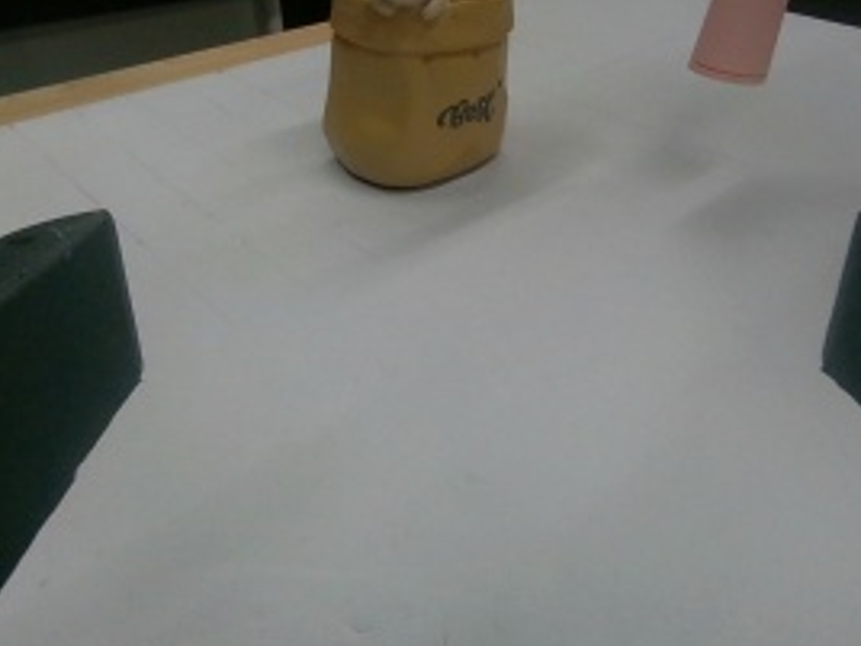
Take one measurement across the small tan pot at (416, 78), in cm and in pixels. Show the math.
True span ≈ 7.4 cm
Opposite edges: (331, 71), (504, 81)
Span in pixels = √((504 - 331)² + (81 - 71)²) = 173 px
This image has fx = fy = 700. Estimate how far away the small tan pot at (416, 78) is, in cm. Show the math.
Distance = focal length · true span / span in pixels = 700 · 7.4 / 173 = 29.9 cm
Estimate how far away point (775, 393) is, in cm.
21.0
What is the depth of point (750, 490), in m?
0.182
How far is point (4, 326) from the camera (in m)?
0.064
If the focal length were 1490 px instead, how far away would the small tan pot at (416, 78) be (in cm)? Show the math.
Distance = focal length · true span / span in pixels = 1490 · 7.4 / 173 = 63.7 cm
